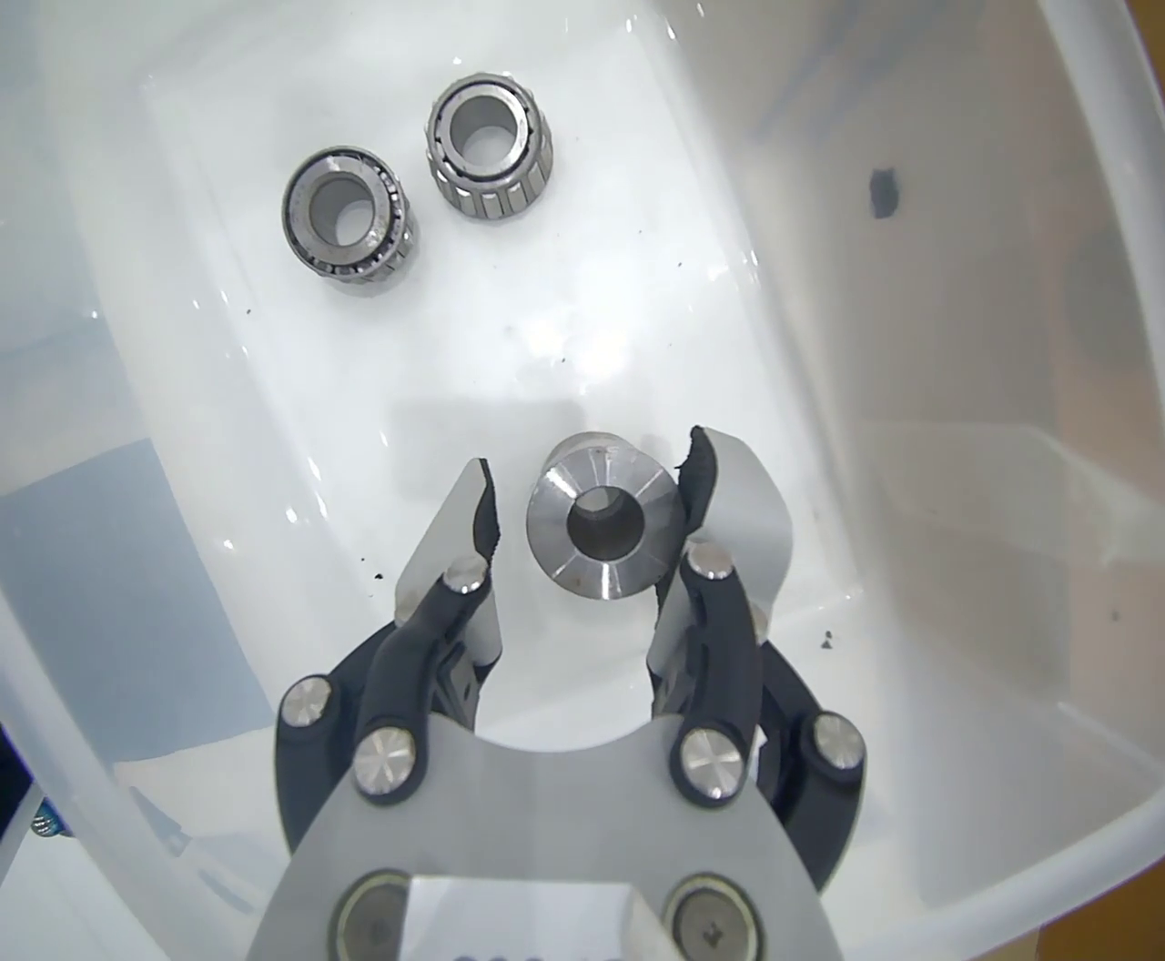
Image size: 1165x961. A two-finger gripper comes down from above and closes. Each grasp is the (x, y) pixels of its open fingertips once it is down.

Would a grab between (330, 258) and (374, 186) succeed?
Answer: No

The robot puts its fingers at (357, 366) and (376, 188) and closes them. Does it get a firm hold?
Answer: No

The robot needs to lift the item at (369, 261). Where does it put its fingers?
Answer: [[358, 144], [361, 306]]

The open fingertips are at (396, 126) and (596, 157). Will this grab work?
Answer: Yes

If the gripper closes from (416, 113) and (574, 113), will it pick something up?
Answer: Yes

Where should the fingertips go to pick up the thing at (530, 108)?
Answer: [[366, 121], [627, 169]]

